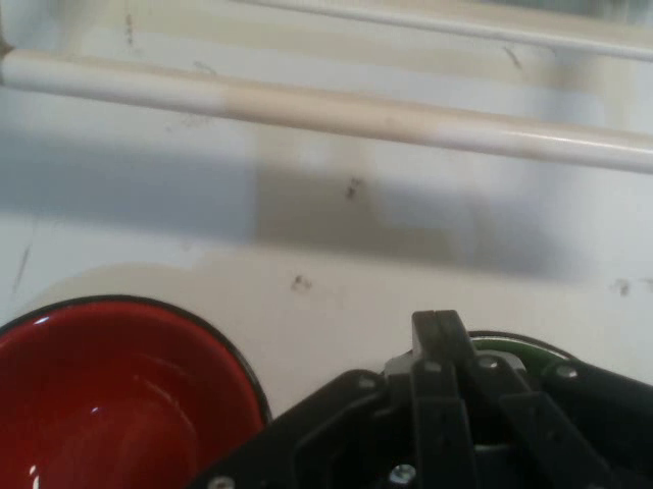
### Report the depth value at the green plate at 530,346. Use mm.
It's 301 mm away.

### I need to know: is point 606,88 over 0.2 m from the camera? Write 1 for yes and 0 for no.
1

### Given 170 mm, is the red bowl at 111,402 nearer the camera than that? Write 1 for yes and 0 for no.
0

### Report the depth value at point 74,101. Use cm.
Somewhere near 40.2 cm.

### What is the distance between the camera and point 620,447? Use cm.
Somewhere near 12.5 cm.

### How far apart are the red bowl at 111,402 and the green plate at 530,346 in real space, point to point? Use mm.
I'd say 210 mm.

